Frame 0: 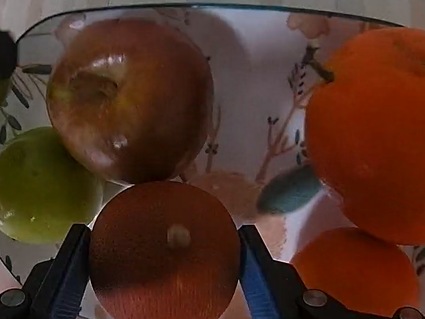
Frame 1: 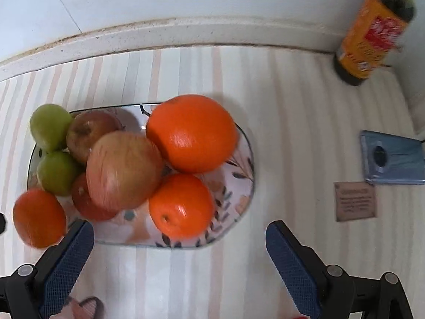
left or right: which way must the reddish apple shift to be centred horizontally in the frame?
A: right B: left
A
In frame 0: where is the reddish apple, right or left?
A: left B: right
A
